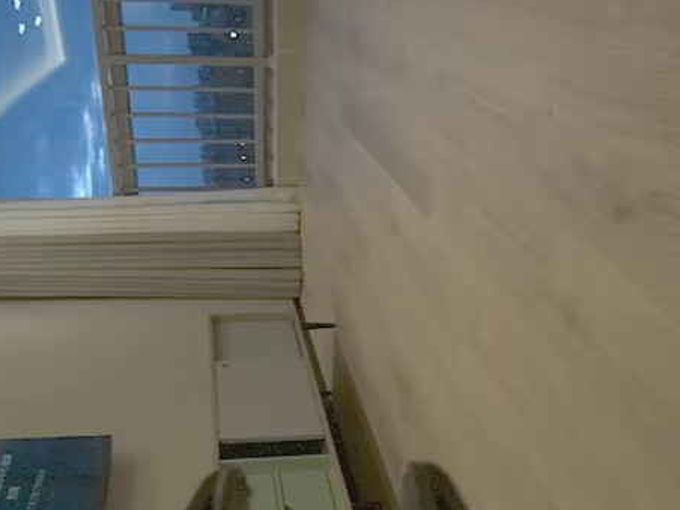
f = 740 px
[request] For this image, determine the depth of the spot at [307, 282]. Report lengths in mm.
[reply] 3863 millimetres.
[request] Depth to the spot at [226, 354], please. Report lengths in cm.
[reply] 269.9 centimetres.
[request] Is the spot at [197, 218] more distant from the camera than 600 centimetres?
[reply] No.
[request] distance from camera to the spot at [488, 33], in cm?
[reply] 140.1 centimetres.
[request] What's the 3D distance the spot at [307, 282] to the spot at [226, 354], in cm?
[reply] 121.0 centimetres.
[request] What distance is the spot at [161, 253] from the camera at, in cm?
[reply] 408.4 centimetres.
